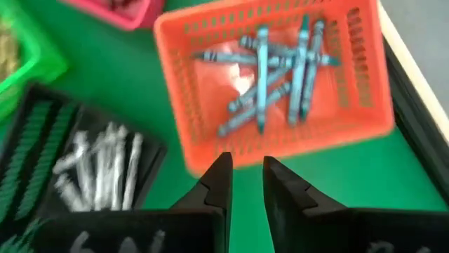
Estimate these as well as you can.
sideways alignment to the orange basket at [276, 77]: 1.3 inches right.
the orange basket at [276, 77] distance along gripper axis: 4.4 inches.
